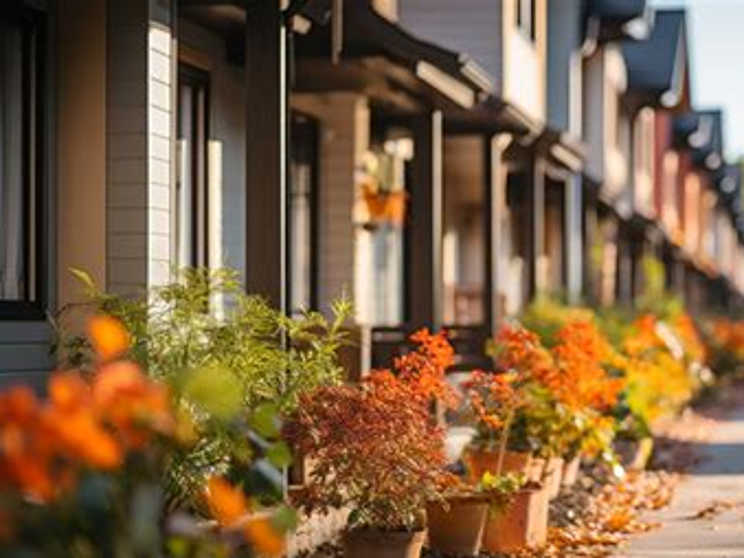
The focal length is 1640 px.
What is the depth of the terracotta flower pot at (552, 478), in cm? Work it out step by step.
Edges: (557, 457), (551, 499)
Physical size ≈ 32.0 cm
Size in pixels = √((557 - 551)² + (499 - 457)²) = 42 px
Depth = focal length × physical size / size in pixels = 1640 × 32.0 / 42 = 1249.5 cm
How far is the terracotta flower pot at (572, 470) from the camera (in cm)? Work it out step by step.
Edges: (573, 456), (568, 487)
Physical size ≈ 25.3 cm
Size in pixels = √((573 - 568)² + (487 - 456)²) = 31 px
Depth = focal length × physical size / size in pixels = 1640 × 25.3 / 31 = 1338.5 cm
